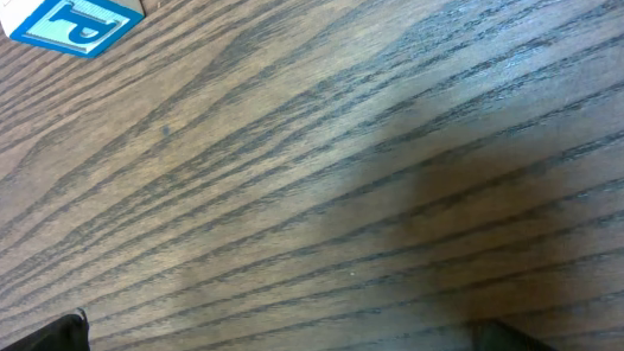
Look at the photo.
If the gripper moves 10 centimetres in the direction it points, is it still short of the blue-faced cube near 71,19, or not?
No.

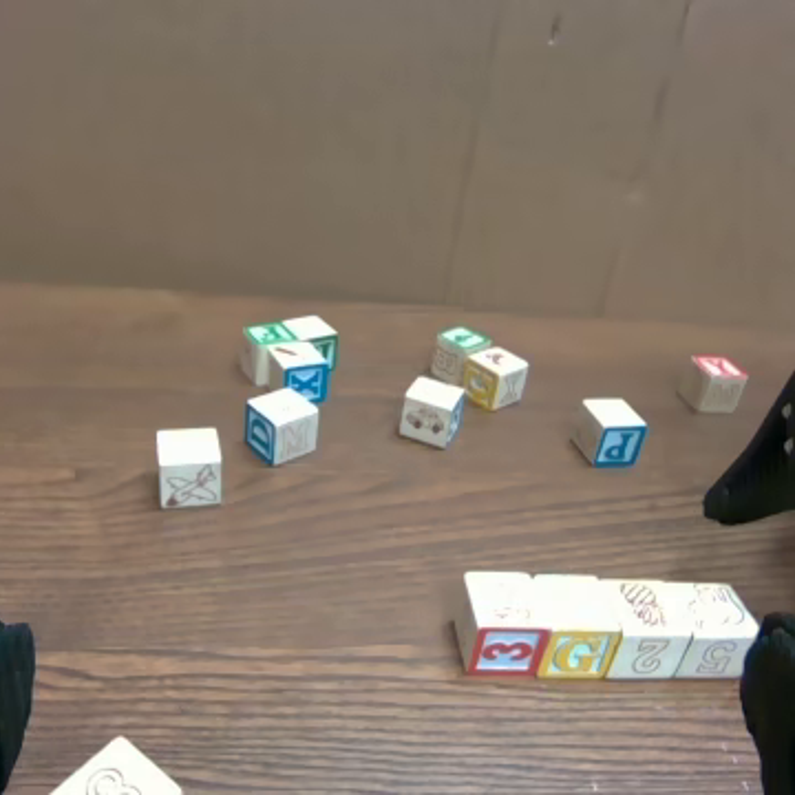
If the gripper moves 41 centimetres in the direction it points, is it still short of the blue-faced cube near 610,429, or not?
No.

